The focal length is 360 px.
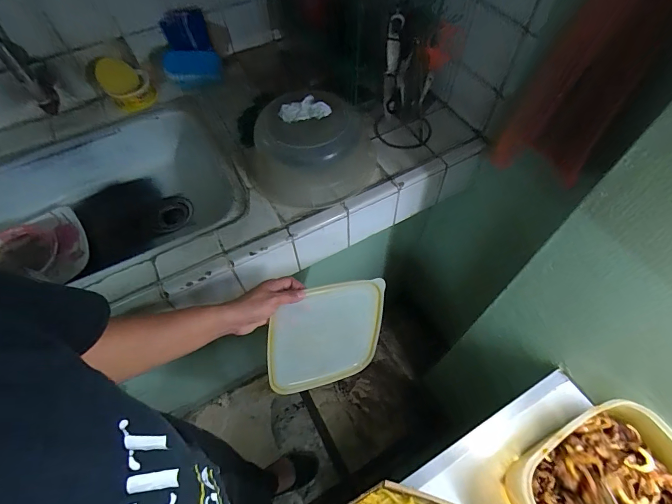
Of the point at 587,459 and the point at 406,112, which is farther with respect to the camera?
the point at 406,112

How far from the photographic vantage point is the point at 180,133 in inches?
34.49

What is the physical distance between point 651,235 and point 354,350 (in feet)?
1.542

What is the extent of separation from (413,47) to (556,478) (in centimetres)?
64.5

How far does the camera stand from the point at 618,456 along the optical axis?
482mm

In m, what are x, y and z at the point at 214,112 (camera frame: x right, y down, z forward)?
(-0.292, -0.334, 0.850)

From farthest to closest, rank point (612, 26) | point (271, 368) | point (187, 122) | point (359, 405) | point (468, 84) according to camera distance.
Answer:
point (359, 405) > point (187, 122) > point (468, 84) > point (271, 368) > point (612, 26)

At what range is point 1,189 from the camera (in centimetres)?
83.1

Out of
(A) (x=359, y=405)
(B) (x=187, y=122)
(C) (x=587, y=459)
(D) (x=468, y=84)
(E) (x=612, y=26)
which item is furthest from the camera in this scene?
(A) (x=359, y=405)

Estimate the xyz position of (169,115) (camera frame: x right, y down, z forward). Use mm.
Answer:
(-399, -328, 853)

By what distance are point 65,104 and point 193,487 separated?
3.182 ft

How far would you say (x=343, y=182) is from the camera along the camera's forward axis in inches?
25.36

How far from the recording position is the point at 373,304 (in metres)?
0.645

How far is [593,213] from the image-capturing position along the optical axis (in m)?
0.396

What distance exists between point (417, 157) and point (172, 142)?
0.609 m

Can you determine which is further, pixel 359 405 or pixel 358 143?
pixel 359 405

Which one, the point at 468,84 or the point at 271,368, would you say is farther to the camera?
the point at 468,84

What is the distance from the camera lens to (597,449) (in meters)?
0.461

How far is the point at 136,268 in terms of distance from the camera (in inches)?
24.01

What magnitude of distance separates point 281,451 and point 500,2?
130.7 cm

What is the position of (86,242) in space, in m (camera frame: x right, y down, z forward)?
(-0.567, -0.021, 0.809)

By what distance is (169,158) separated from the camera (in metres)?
0.927

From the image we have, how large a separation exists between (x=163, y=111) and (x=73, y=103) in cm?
22.5
